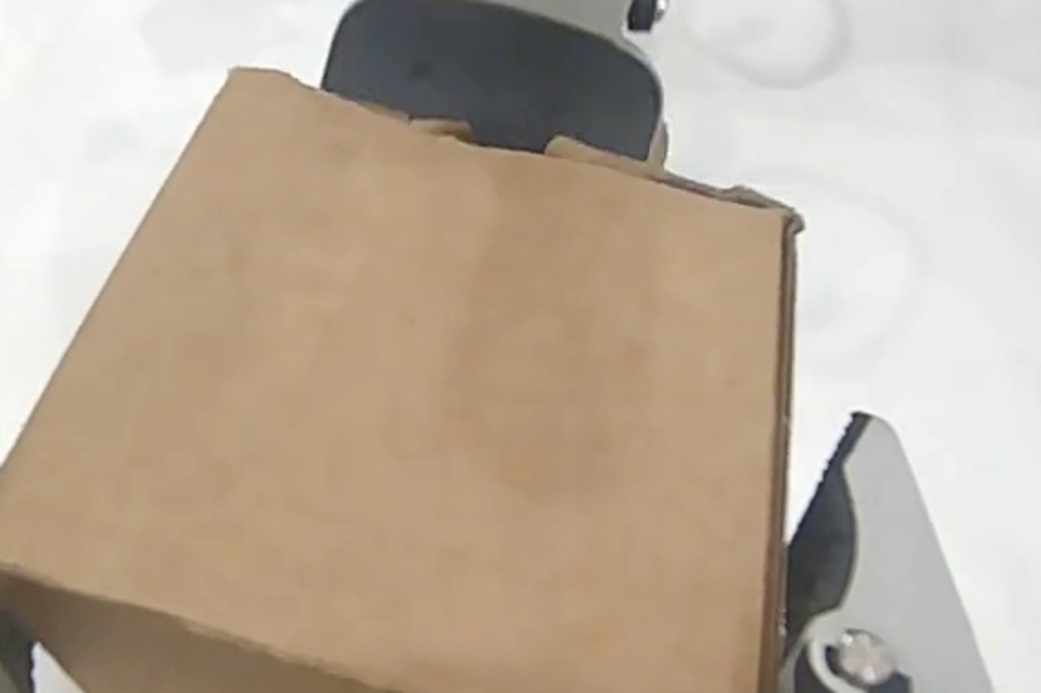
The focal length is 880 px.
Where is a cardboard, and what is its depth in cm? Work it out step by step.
Position in the image: (399, 474)
Edge pixels: (65, 358), (783, 563)
Apparent size = √((783 - 65)² + (563 - 358)²) = 747 px
True size ≈ 8.2 cm
Distance = focal length × true size / apparent size = 880 × 8.2 / 747 = 9.7 cm
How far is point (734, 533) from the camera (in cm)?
9.4
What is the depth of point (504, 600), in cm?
8.7
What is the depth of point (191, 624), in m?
0.08
